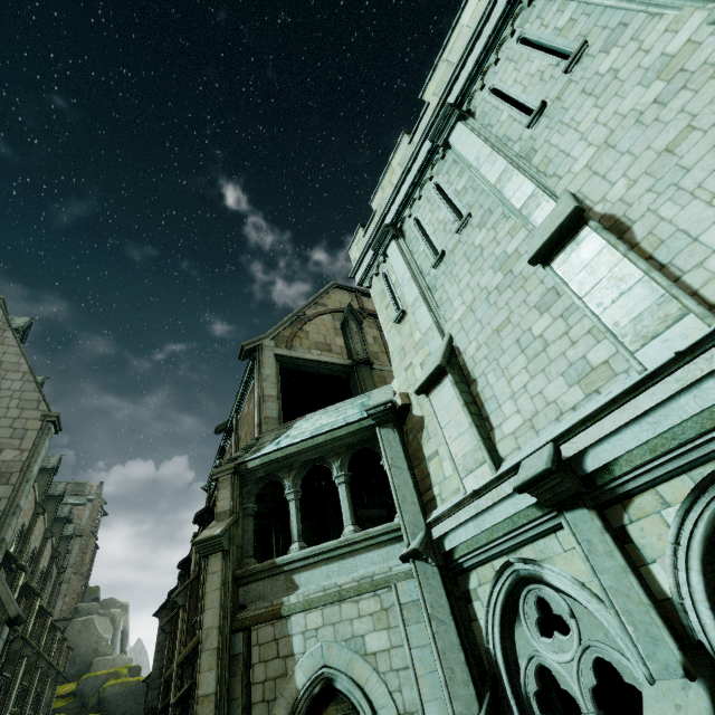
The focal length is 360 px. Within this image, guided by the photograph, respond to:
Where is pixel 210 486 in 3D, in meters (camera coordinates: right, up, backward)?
(-8.94, -7.85, -21.75)

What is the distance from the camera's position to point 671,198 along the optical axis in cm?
451

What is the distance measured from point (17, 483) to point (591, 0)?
19420 millimetres

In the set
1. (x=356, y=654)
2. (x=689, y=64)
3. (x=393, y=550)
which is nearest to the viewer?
(x=689, y=64)

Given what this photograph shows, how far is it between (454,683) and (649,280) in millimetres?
6443

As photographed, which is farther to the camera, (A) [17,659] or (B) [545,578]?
(A) [17,659]

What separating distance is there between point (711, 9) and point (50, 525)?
50907 millimetres

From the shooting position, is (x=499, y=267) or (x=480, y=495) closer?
(x=480, y=495)

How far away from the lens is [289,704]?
254 inches

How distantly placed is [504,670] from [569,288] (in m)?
5.93

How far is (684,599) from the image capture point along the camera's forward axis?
3.83 meters

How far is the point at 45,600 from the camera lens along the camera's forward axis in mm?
38875

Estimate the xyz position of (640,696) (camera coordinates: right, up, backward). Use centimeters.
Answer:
(501, -599, -632)

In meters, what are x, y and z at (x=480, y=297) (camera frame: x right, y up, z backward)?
(2.57, 1.24, -7.44)

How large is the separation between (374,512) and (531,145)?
61.4 ft

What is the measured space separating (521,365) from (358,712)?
6.59 meters

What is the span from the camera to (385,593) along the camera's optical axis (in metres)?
6.95

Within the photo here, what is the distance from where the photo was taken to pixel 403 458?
7.91m

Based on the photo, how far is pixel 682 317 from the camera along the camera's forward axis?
3.90m

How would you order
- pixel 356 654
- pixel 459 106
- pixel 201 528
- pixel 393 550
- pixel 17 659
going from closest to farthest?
pixel 356 654
pixel 393 550
pixel 459 106
pixel 201 528
pixel 17 659

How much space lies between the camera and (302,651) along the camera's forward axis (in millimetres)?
6863

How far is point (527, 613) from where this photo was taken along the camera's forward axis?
18.4ft

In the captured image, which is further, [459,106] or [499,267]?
[459,106]
